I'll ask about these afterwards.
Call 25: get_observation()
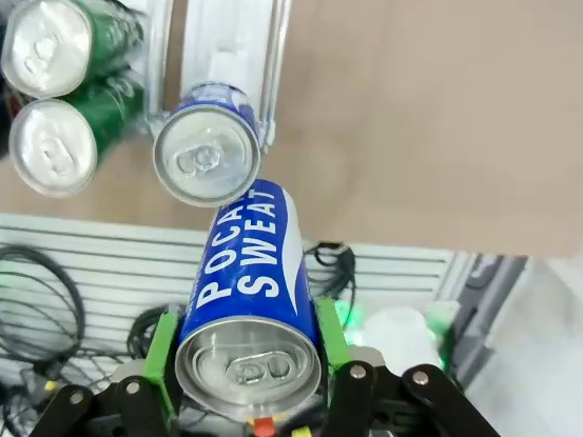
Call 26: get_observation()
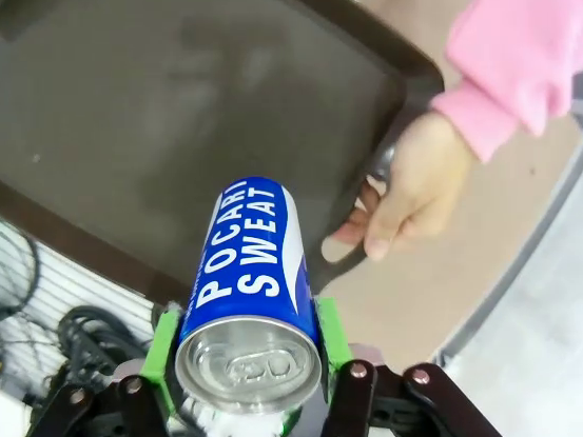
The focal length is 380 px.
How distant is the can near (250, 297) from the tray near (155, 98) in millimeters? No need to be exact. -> 221 mm
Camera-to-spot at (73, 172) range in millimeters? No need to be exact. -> 284 mm
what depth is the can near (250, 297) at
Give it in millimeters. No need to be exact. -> 119 mm
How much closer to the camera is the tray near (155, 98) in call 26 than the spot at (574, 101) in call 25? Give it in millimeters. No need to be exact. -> 60 mm
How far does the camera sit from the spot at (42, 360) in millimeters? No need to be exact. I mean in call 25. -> 531 mm
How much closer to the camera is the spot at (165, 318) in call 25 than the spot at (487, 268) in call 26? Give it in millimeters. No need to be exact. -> 496 mm
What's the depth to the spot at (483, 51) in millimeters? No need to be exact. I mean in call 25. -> 304 mm
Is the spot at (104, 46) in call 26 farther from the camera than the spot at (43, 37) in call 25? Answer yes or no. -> yes
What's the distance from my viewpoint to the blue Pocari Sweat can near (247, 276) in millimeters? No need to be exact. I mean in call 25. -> 129 mm
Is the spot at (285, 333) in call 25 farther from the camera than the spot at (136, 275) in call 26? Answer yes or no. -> no
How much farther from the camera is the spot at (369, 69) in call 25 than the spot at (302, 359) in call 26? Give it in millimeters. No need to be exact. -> 187 mm
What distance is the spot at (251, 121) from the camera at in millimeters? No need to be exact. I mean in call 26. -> 299 mm
